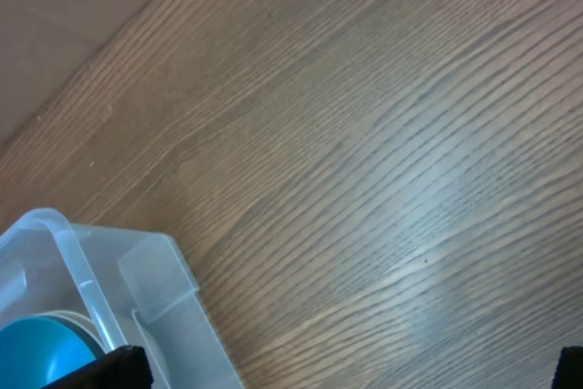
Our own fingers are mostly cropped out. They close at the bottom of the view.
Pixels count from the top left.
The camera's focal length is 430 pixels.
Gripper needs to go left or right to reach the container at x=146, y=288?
I'd say left.
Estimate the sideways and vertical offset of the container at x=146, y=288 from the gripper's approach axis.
You'd move 209 millimetres left and 182 millimetres down.
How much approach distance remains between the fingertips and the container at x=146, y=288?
297 millimetres more.
